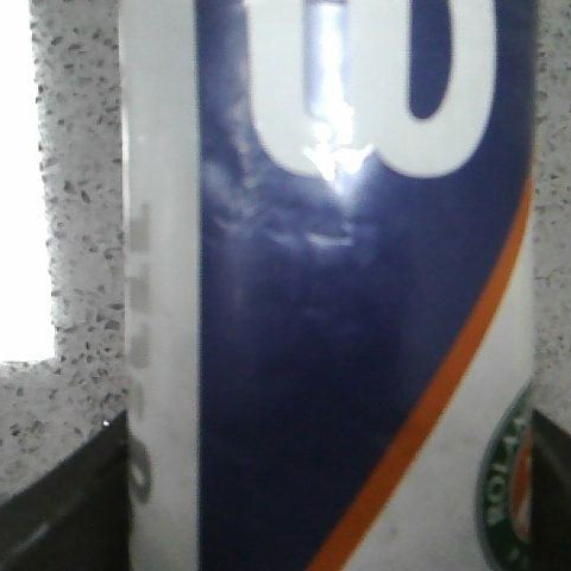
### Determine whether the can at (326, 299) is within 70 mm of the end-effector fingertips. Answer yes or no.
yes

